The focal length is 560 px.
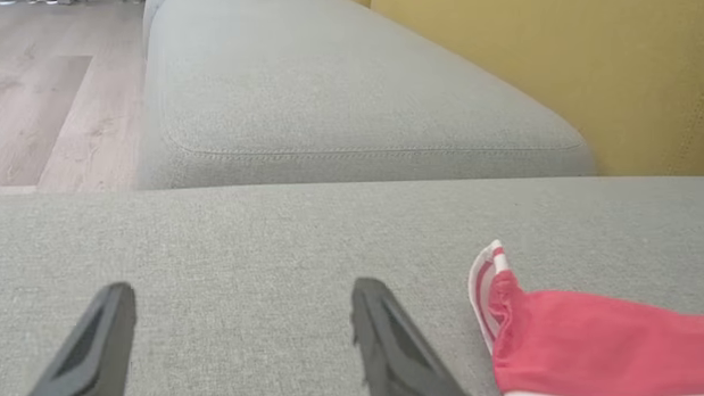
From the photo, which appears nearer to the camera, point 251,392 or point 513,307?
point 251,392

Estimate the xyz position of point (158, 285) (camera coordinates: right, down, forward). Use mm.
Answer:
(-111, 50, 304)

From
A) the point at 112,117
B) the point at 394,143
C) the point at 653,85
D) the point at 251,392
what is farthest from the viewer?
the point at 112,117

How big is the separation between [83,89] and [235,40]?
1131 millimetres

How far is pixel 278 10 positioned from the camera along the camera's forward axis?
1.20 m

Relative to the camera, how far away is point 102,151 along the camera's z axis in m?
1.36

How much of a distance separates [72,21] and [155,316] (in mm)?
2993

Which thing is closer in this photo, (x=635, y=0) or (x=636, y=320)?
(x=636, y=320)

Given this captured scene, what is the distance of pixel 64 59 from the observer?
2.11 meters

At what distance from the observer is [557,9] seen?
89.8 centimetres

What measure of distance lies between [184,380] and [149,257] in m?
0.11

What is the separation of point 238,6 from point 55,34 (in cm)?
171.1

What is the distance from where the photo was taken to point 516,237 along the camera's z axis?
402mm

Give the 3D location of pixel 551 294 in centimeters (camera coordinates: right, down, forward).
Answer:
(9.3, 4.7, 28.3)

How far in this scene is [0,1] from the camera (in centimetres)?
312.2

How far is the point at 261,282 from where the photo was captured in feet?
1.04

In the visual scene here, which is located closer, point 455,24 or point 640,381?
point 640,381

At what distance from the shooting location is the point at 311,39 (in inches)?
38.09

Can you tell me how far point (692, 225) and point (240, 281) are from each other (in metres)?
0.34

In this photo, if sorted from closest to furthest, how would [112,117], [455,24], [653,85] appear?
[653,85]
[455,24]
[112,117]

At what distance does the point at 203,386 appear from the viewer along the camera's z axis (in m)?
0.24

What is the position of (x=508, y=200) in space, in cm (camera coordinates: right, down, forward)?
(11.9, 0.4, 46.5)

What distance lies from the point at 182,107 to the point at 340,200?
340mm
